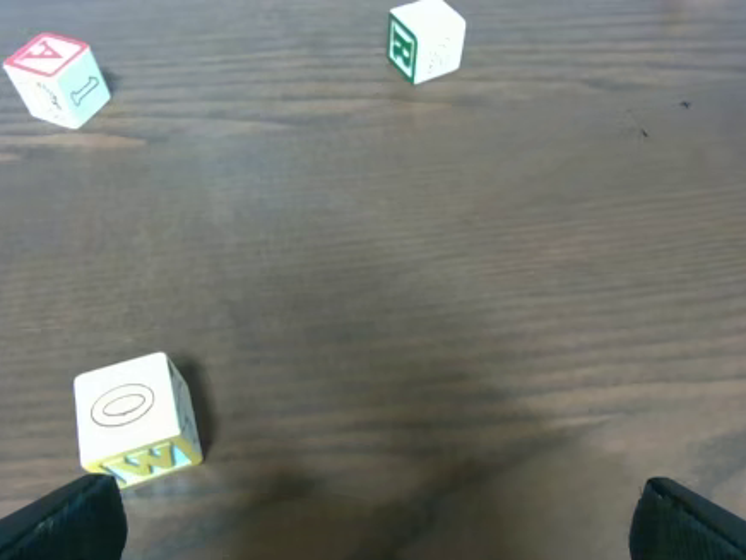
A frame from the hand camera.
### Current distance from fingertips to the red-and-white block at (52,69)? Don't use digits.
twenty-seven centimetres

